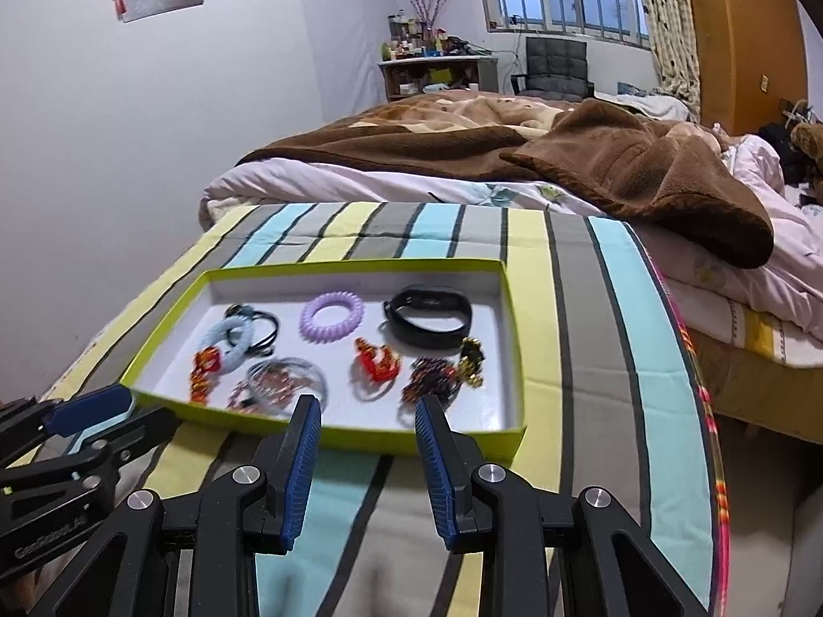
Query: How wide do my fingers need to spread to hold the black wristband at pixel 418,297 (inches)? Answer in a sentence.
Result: In reality, the black wristband at pixel 418,297 is 2.6in wide.
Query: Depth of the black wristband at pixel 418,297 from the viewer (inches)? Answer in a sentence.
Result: The distance between the lens and the black wristband at pixel 418,297 is 10.7in.
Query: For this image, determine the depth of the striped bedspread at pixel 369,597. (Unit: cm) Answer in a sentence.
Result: Seen from the camera, the striped bedspread at pixel 369,597 lies at a depth of 13.2cm.
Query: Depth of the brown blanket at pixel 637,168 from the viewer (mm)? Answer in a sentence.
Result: From the viewpoint of this photo, the brown blanket at pixel 637,168 is 418mm away.
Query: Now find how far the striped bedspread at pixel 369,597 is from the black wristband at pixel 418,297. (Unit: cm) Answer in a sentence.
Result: The vector from the black wristband at pixel 418,297 to the striped bedspread at pixel 369,597 has a length of 20.6cm.
